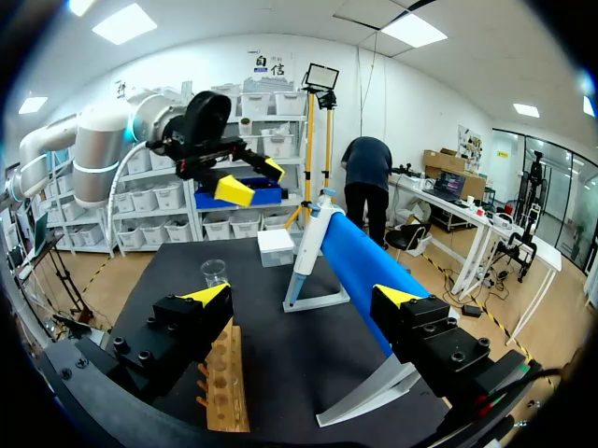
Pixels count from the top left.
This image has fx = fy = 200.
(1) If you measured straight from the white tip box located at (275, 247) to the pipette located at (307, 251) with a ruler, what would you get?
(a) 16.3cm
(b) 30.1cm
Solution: b
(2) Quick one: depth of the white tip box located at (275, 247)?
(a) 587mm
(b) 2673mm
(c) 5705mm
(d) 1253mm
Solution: a
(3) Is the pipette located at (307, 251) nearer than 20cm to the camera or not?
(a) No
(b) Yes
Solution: a
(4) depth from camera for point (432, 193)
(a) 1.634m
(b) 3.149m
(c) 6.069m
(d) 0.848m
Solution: a
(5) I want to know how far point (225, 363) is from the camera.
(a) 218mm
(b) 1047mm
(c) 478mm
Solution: a
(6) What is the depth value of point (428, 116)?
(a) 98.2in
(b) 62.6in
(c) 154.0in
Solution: a
